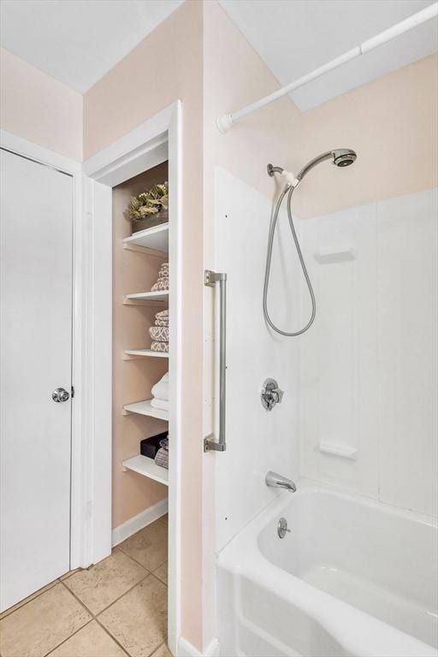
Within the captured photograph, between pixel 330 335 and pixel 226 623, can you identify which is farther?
pixel 330 335

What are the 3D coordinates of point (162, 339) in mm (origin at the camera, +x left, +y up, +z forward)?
(313, -59, 1794)

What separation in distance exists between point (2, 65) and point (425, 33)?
5.96ft

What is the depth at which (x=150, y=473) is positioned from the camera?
172 cm

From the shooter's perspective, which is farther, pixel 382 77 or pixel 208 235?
pixel 382 77

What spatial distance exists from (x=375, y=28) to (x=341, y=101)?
368 millimetres

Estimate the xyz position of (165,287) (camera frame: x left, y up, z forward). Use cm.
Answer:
(29, 22, 176)

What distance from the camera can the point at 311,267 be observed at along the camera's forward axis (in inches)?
70.3

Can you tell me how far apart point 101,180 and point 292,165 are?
103 cm

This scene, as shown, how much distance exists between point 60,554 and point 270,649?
44.8 inches

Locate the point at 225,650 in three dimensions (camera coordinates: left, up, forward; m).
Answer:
(-0.02, -1.19, 1.20)

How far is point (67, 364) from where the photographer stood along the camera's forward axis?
66.2 inches

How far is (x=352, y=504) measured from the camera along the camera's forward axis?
157 cm

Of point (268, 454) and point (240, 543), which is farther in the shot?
point (268, 454)

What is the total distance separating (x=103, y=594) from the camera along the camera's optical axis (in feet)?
5.04

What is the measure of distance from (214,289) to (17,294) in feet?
3.11

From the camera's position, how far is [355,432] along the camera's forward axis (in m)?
1.64

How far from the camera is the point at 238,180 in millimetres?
1340

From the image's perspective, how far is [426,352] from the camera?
1.45m

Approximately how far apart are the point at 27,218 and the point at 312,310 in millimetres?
1428

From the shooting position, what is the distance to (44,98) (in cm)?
159
